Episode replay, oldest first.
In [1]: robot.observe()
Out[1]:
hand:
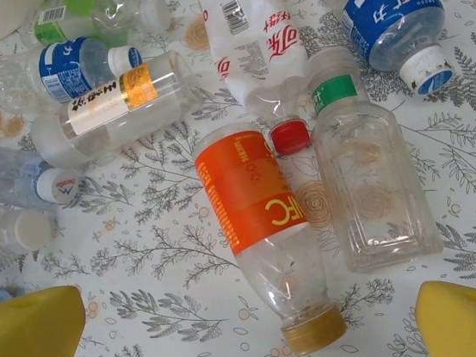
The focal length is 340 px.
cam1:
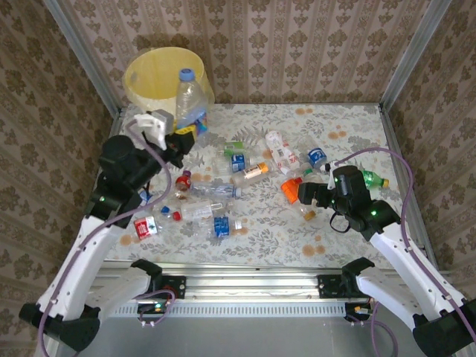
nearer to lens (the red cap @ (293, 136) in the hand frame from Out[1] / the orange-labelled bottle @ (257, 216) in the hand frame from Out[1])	orange-labelled bottle
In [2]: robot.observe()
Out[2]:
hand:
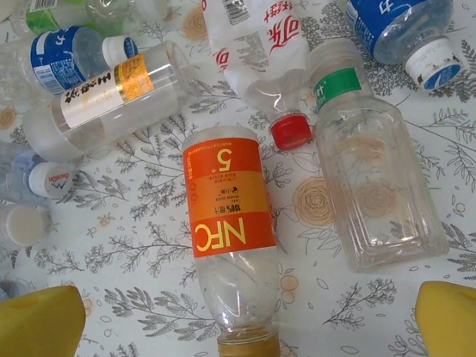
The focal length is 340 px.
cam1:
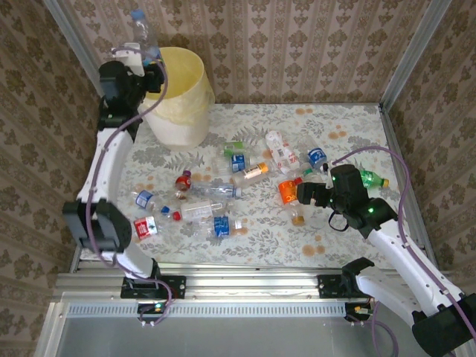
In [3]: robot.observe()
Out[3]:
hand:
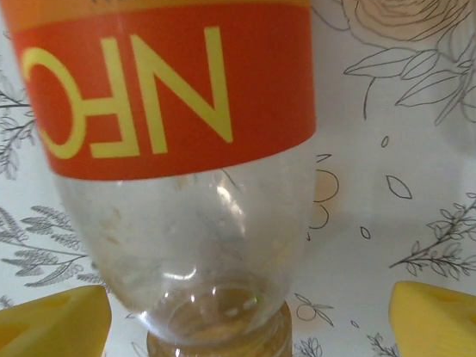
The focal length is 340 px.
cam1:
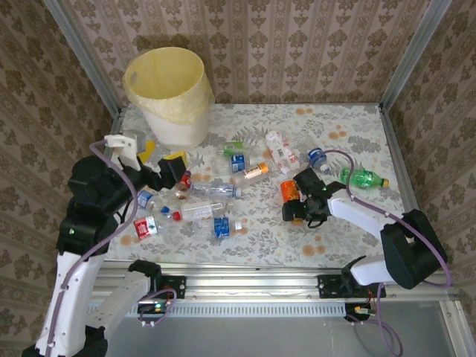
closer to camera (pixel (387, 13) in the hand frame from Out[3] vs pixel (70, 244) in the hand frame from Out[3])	pixel (387, 13) in the hand frame from Out[3]
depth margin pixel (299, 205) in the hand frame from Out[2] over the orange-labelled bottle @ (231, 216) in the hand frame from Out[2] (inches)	2.0
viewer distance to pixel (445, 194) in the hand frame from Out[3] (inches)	3.9
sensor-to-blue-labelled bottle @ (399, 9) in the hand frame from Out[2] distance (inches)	8.6
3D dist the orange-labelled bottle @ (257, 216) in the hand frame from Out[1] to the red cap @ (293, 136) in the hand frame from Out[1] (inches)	3.2
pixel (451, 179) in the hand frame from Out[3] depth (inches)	3.8
